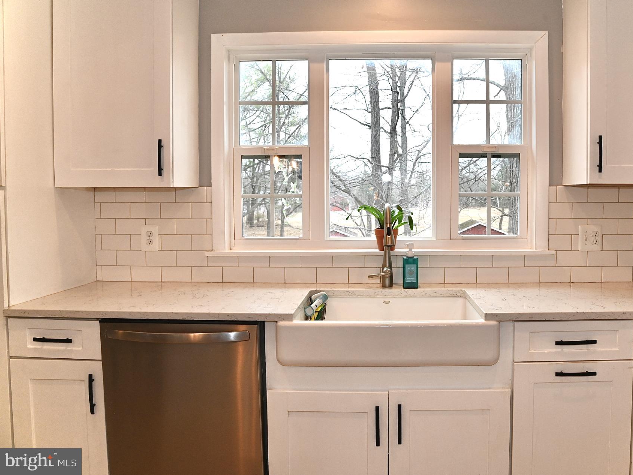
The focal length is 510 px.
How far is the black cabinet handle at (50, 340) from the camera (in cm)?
181.6
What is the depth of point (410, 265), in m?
2.31
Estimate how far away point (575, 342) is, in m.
1.79
